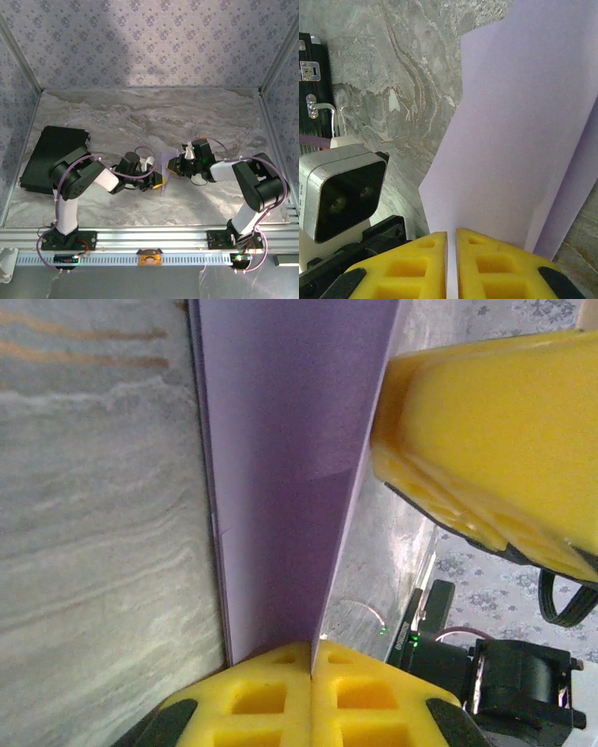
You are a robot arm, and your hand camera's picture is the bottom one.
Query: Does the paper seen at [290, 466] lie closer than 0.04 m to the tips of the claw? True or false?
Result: False
